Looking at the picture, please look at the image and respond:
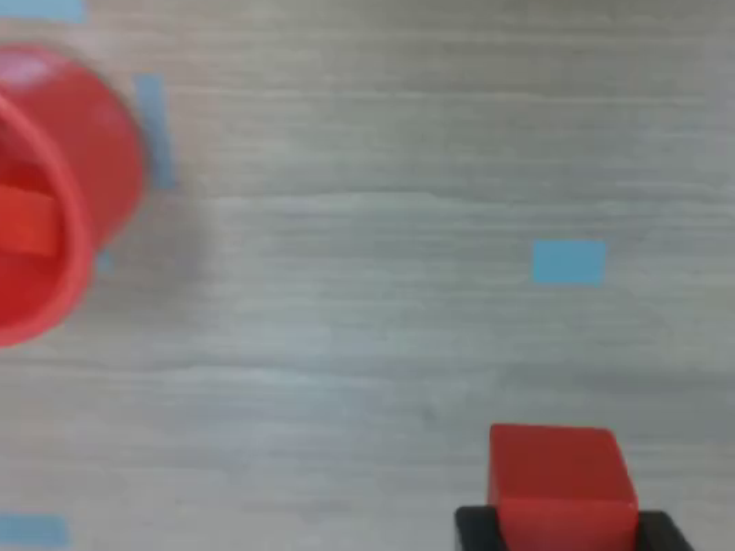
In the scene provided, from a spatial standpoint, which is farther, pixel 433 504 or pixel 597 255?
pixel 433 504

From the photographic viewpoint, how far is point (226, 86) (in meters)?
0.311

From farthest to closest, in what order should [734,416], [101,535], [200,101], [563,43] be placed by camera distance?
[101,535], [734,416], [200,101], [563,43]

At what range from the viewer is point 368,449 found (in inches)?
15.06

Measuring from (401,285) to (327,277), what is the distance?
0.100ft

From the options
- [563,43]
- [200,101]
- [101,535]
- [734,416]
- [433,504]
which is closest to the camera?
[563,43]

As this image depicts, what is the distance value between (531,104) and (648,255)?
77 mm

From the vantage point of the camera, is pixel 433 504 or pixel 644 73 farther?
pixel 433 504

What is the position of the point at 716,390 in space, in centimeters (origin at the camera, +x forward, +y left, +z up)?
(34.9, -14.5, -4.8)

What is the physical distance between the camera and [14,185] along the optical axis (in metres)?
0.310

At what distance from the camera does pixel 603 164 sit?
309 mm

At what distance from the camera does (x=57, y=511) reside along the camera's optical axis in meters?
0.419

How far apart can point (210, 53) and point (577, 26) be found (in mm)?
130

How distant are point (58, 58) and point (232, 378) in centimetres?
14.8

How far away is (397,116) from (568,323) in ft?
0.362

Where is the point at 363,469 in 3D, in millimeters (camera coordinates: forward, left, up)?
(388, 2, -89)

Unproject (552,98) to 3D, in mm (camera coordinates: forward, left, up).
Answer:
(300, -66, 63)

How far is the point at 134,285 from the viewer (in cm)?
35.6

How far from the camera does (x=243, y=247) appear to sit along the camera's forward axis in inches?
13.46

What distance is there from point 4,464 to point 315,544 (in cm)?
15.1

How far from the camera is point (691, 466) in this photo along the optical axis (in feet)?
1.206

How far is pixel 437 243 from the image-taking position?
0.331m

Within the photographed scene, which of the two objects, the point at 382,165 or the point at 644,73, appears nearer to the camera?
the point at 644,73
